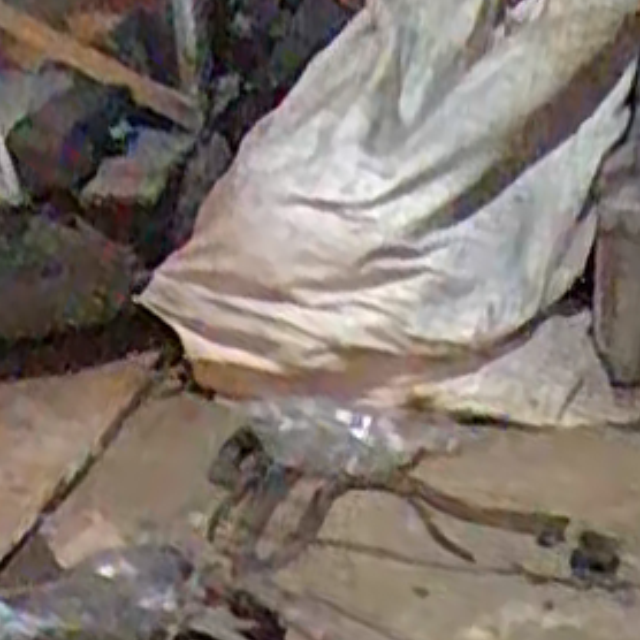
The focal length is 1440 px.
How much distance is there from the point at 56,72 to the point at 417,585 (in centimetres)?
69.4

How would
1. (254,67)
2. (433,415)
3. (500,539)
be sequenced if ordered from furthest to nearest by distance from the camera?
(254,67) → (433,415) → (500,539)

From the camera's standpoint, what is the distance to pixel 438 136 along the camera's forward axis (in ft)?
4.910

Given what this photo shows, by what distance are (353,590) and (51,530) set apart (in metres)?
0.291

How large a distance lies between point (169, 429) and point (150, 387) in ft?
0.164

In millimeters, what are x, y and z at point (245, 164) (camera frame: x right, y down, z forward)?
(-75, -157, 1484)

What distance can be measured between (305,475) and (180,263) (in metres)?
0.271

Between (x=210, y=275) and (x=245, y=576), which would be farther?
(x=210, y=275)

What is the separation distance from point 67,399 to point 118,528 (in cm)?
27.6

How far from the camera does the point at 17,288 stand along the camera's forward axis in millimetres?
1588

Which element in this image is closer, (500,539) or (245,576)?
(245,576)

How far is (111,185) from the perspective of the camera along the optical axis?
156.9 cm

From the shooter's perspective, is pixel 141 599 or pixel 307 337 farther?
pixel 307 337

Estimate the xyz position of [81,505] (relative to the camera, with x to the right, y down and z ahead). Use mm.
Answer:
(-225, 176, 1376)

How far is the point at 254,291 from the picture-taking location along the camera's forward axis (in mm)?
1494

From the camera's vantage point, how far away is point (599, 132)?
1.474 m

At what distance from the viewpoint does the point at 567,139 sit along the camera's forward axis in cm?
146.0

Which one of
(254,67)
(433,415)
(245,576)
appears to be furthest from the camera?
(254,67)

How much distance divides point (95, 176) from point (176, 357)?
21.5 centimetres

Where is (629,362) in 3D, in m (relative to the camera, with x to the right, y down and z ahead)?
(0.323, 0.044, 1.486)

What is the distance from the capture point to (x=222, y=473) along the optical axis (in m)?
1.460

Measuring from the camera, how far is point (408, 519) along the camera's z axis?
53.37 inches

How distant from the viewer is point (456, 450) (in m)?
1.428
